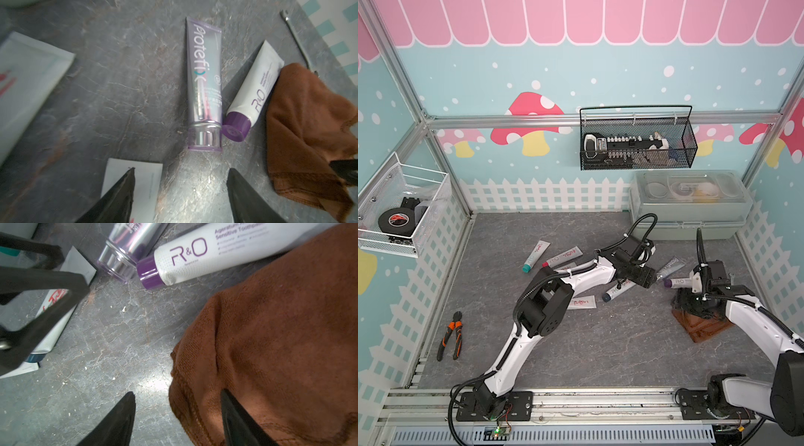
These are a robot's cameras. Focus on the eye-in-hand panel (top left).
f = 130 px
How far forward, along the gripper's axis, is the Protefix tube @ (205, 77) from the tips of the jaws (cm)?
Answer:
6.8cm
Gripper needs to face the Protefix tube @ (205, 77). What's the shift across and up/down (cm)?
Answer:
2.7cm right and 5.6cm up
